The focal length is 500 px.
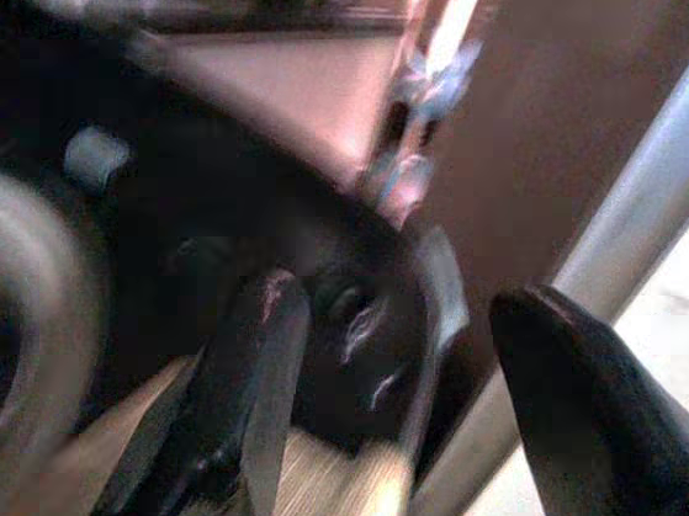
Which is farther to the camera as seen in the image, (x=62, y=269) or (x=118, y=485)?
(x=62, y=269)

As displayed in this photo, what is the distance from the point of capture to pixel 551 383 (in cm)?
7.9

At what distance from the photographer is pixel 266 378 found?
0.228 feet

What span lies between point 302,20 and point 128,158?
2.446 feet

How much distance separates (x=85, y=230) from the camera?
31.0 centimetres

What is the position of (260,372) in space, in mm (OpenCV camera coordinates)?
(-11, 16, 69)

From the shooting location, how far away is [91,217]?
12.13 inches

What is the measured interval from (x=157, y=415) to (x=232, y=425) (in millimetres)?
11

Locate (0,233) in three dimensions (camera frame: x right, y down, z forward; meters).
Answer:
(-0.222, -0.016, 0.328)

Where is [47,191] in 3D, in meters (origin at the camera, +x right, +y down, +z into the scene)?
(-0.186, -0.042, 0.317)

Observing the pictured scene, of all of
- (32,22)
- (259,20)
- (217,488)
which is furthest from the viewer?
(259,20)

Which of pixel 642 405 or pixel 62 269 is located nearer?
pixel 642 405

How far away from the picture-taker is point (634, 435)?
61mm

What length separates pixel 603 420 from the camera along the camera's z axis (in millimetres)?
65

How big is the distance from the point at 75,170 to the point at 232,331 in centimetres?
28.3

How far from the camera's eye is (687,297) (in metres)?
0.29

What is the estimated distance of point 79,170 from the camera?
0.31 m

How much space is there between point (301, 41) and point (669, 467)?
1012 mm

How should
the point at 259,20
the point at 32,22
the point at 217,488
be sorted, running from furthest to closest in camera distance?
the point at 259,20
the point at 32,22
the point at 217,488

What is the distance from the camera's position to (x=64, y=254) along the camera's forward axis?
316 millimetres

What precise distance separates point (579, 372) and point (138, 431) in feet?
0.20

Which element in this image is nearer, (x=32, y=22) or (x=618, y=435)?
(x=618, y=435)

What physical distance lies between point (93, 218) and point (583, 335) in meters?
0.30
